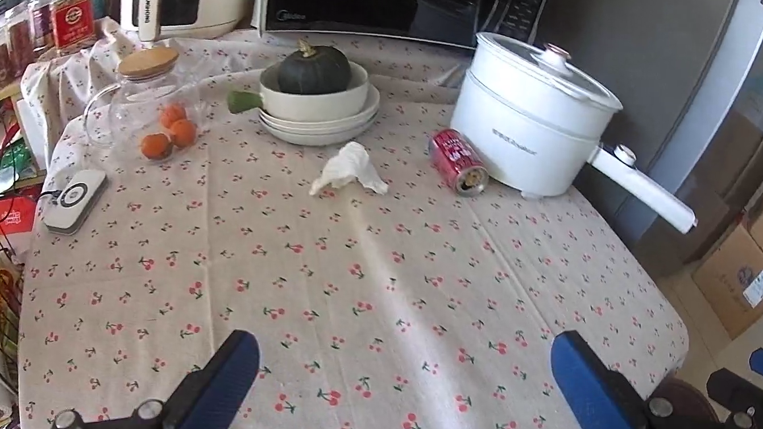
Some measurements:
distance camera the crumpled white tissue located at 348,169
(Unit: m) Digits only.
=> 0.35
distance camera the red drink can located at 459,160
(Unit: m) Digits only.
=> 0.41
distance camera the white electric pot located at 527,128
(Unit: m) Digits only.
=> 0.40
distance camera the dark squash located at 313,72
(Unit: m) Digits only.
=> 0.39
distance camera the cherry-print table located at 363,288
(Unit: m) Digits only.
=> 0.32
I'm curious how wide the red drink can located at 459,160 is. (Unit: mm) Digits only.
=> 53
